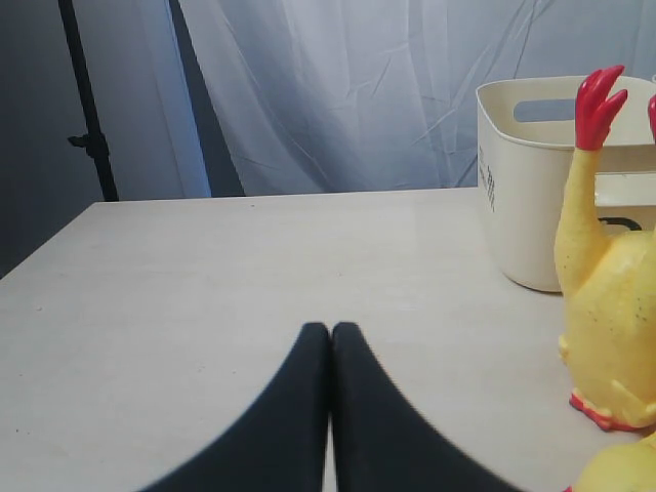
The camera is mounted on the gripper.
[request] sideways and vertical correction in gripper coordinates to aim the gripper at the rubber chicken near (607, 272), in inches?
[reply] right 6.2 inches / down 2.2 inches
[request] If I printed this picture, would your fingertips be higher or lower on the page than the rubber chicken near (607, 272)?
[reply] lower
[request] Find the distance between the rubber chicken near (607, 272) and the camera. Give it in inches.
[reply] about 11.4 inches
